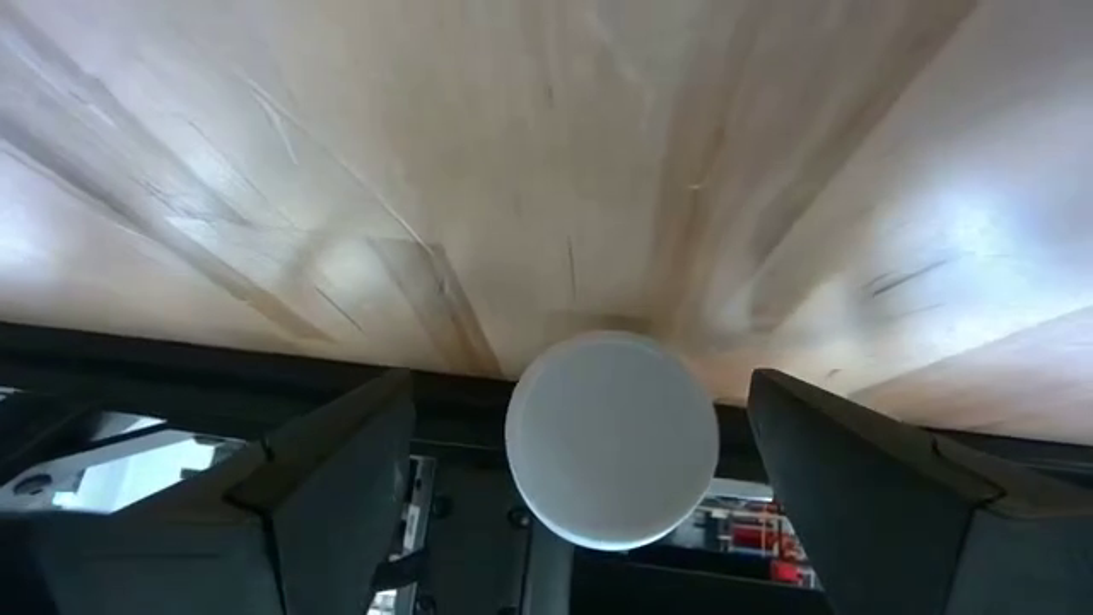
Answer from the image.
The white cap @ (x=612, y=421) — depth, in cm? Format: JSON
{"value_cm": 9.7}

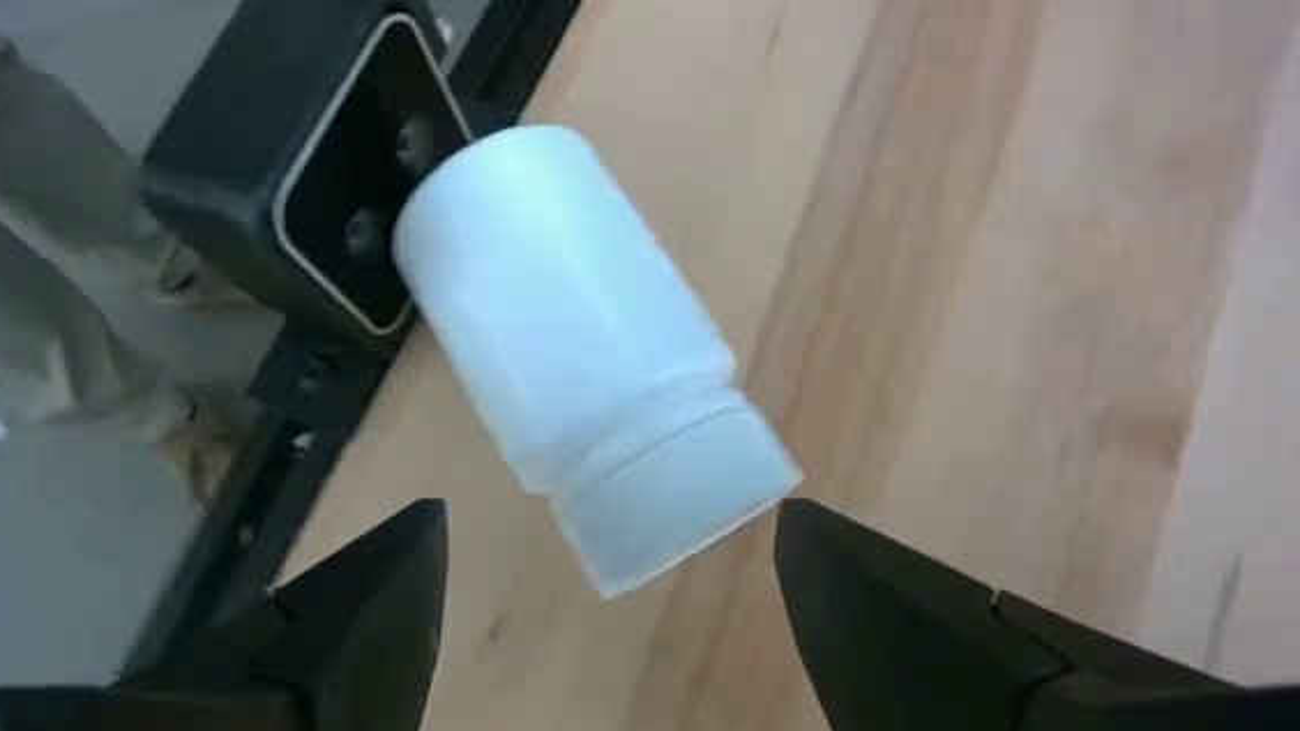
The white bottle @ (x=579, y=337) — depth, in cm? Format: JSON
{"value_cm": 11.2}

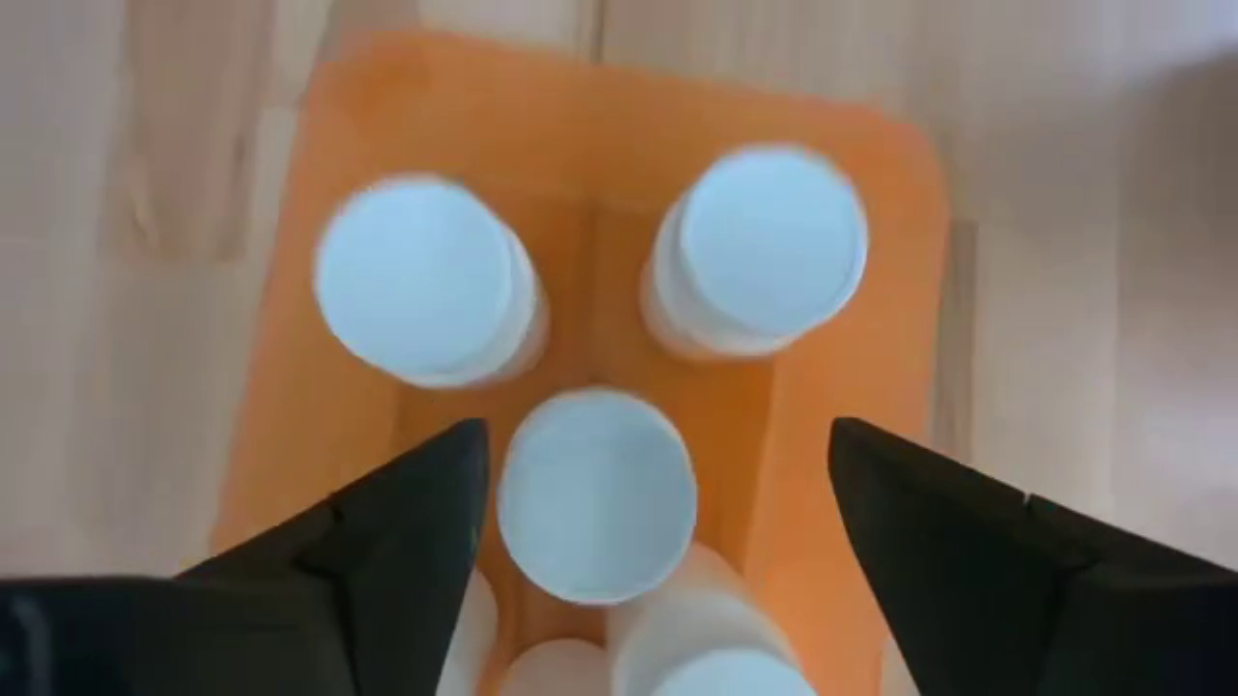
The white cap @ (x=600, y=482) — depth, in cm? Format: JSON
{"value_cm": 11.0}

